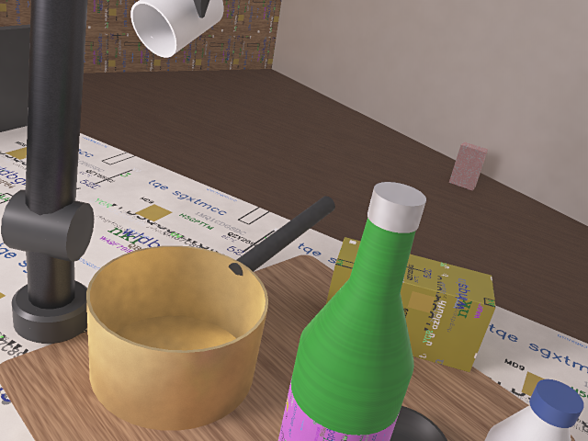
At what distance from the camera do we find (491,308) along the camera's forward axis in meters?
0.626

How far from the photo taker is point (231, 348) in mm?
505

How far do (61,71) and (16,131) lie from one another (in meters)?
0.631

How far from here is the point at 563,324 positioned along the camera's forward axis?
6.217 feet

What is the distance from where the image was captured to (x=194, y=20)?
0.777 m

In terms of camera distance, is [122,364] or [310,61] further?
[310,61]

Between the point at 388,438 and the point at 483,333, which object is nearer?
the point at 388,438

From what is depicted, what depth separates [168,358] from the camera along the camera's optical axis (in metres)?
0.484

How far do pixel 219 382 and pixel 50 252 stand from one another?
205mm

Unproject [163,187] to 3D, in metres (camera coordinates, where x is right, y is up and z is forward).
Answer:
(-0.216, 0.054, 0.955)

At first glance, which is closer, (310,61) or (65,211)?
(65,211)

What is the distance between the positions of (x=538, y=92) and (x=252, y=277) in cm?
251.5

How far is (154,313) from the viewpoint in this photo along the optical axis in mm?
655

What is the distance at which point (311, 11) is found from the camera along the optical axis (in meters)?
3.828

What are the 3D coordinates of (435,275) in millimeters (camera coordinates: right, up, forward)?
(162, -62, 662)

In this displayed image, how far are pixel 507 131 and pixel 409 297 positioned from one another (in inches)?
97.56

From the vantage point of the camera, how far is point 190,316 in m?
0.667

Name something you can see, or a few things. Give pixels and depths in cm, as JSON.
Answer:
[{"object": "mug", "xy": [178, 20], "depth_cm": 75.7}]
